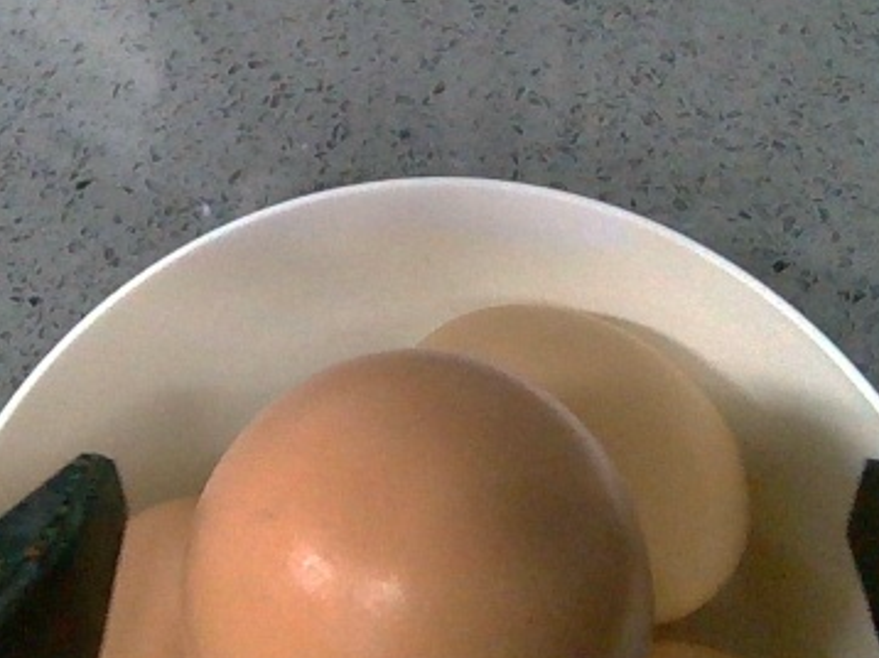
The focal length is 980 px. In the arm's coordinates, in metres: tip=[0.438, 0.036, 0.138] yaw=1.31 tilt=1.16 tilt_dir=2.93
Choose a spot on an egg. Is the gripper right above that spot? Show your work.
Egg: pixel (413, 590)
Going straight down, the gripper lands at: (469, 486)
Error right in the picture ≈ -0.004 m
Error up in the picture ≈ -0.018 m
Picture right, in the arm's axes = (cos(yaw), sin(yaw)) = (cos(1.31), sin(1.31)) = (0.258, 0.966)
Picture up, in the arm's axes = (-sin(yaw), cos(yaw)) = (-0.966, 0.258)
Move = error right × picture right + error up × picture up = -0.004 × (0.258, 0.966) + (-0.018) × (-0.966, 0.258) = (0.016, -0.009) m
Target = tip + move = (0.438, 0.036) + (0.016, -0.009) = (0.454, 0.027) m
Distance to move = √(0.016² + (-0.009)²) = 0.018 m
Lined up (within 0.02 m)? 0.018 < 0.02, so yes
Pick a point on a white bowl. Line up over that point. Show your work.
White bowl: pixel (340, 244)
Going straight down, the gripper lands at: (469, 486)
Error right in the picture ≈ -0.016 m
Error up in the picture ≈ 0.042 m
Picture right, in the arm's axes = (cos(yaw), sin(yaw)) = (cos(1.31), sin(1.31)) = (0.258, 0.966)
Picture up, in the arm's axes = (-sin(yaw), cos(yaw)) = (-0.966, 0.258)
Move = error right × picture right + error up × picture up = -0.016 × (0.258, 0.966) + 0.042 × (-0.966, 0.258) = (-0.045, -0.005) m
Target = tip + move = (0.438, 0.036) + (-0.045, -0.005) = (0.393, 0.031) m
Distance to move = √((-0.045)² + (-0.005)²) = 0.045 m
Already lined up (within 0.02 m)? 0.045 ≥ 0.02, so no
